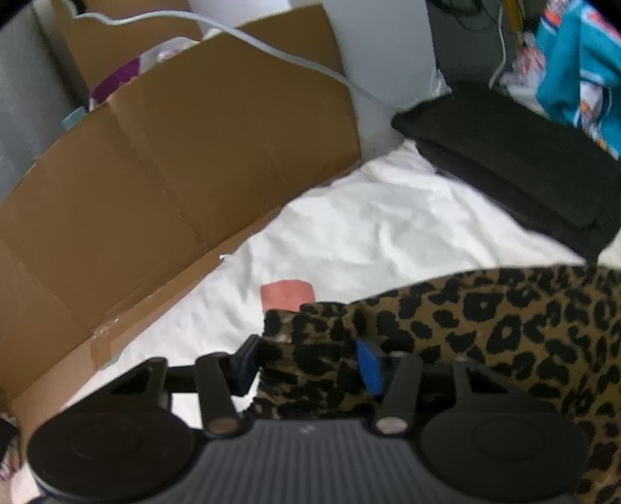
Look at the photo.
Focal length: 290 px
which is nearer, the bed sheet @ x=388, y=221 or pixel x=205, y=244
bed sheet @ x=388, y=221
What's the as-the-crow-flies distance from pixel x=504, y=103 to the bed sheet @ x=388, y=221, in inches? Digits only.
10.4
From the camera's point of view, how much farther is pixel x=504, y=103 than pixel x=288, y=330, in inches? Digits only.
5.1
Compare the depth of pixel x=377, y=351 and pixel x=121, y=311. Which is farther?
pixel x=121, y=311
